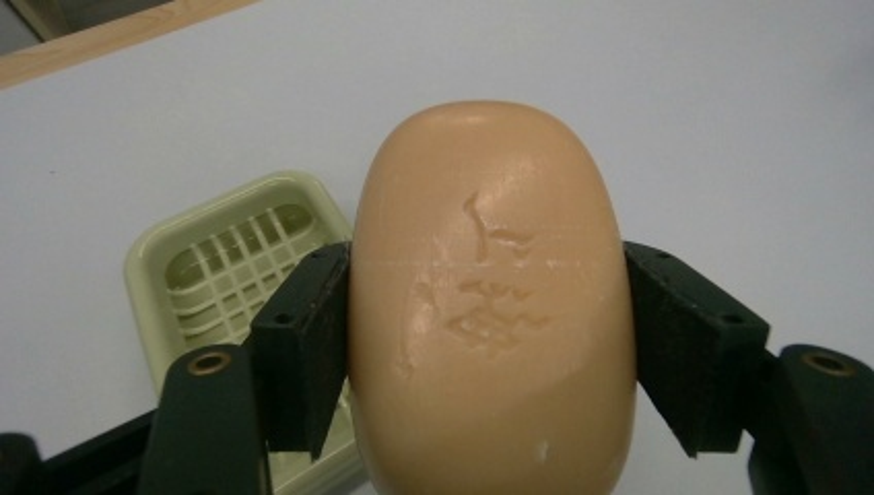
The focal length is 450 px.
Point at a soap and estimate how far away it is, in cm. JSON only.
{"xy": [493, 333], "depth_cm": 7.1}
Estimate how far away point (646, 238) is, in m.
0.21
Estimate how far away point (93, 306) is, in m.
0.20
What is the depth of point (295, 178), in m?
0.20
